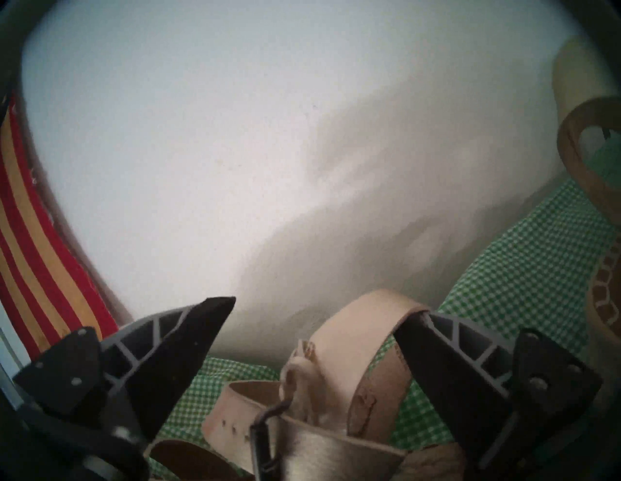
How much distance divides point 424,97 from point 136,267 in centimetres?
38.2

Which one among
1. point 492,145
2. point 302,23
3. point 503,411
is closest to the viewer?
point 503,411

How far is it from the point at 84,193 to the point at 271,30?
0.970 feet

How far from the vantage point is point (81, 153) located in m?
0.241

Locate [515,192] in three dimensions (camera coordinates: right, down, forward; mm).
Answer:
(233, -53, 234)

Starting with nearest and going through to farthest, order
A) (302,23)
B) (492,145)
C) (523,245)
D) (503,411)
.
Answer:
(503,411), (523,245), (302,23), (492,145)

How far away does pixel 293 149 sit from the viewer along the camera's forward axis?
0.235m

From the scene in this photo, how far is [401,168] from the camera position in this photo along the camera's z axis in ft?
0.771

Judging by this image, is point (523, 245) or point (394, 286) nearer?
point (523, 245)

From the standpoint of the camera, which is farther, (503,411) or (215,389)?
(215,389)

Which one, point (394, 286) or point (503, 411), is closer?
point (503, 411)

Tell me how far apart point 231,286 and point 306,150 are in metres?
0.175

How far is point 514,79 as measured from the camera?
0.203 metres

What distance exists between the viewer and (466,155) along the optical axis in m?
0.228

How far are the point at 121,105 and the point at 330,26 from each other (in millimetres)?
244

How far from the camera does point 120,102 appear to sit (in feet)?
0.741

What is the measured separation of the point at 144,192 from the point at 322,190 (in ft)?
0.665

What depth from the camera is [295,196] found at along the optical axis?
246 millimetres

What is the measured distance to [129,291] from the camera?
284 mm

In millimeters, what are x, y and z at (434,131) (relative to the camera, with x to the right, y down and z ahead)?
(127, -109, 224)

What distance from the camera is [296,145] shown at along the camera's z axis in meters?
0.234

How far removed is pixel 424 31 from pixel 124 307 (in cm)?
48.9

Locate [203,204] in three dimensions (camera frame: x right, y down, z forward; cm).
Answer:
(-11.6, -3.9, 25.2)
